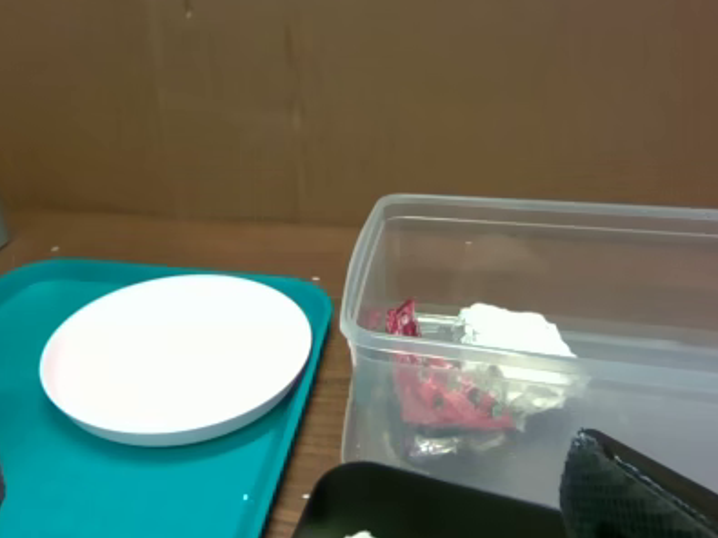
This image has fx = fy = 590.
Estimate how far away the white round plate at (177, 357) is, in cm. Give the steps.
Actual size: about 17.9 cm
Opposite edges: (42, 359), (306, 359)
Apparent size = 306 - 42 = 264 px
Depth = focal length * actual size / apparent size = 590 * 17.9 / 264 = 40.0 cm
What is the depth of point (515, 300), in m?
0.43
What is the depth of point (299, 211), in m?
0.65
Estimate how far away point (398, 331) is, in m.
0.39
